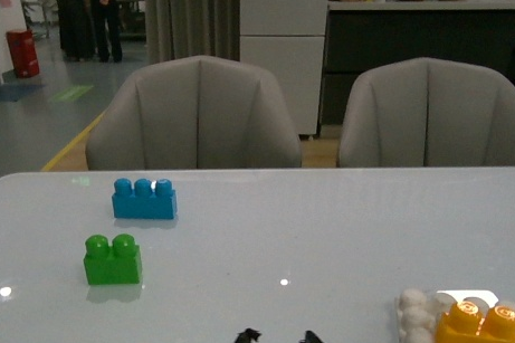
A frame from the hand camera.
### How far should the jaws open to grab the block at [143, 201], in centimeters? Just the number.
6.2

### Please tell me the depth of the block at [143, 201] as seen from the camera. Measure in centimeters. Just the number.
68.8

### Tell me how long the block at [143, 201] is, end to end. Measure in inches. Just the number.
3.9

